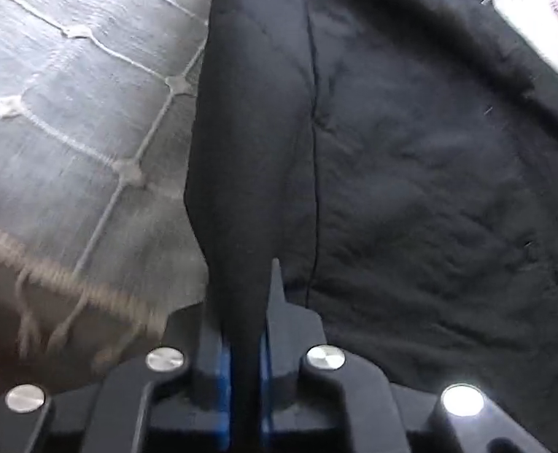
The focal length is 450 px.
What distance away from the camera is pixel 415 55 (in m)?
0.350

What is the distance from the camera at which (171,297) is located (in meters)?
0.211

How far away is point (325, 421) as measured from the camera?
0.244 feet

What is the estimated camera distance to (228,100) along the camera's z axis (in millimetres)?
145

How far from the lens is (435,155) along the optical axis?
0.976 ft

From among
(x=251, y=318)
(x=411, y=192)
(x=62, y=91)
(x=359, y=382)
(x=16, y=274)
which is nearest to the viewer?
(x=359, y=382)

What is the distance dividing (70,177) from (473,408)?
7.86 inches

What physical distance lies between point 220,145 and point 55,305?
0.122 meters

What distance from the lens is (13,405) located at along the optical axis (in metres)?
0.063

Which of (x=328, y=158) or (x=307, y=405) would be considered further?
(x=328, y=158)

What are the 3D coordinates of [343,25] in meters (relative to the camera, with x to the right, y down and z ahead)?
(0.052, -0.152, 0.320)

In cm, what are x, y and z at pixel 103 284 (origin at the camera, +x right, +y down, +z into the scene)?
(-8.0, 2.8, 19.8)

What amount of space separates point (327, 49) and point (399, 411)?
271 mm

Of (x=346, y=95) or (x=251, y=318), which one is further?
(x=346, y=95)

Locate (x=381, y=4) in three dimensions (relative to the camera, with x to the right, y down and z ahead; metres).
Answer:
(0.094, -0.191, 0.356)

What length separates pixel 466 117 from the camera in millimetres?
341

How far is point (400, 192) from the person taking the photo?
26.1 centimetres

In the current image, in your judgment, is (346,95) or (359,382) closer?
(359,382)

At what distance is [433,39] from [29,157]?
349 mm

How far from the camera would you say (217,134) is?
0.137 m

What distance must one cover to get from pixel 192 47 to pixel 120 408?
26.1 centimetres

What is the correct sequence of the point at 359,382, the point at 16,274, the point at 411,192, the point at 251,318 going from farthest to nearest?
1. the point at 411,192
2. the point at 16,274
3. the point at 251,318
4. the point at 359,382

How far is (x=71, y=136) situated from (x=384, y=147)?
7.28 inches
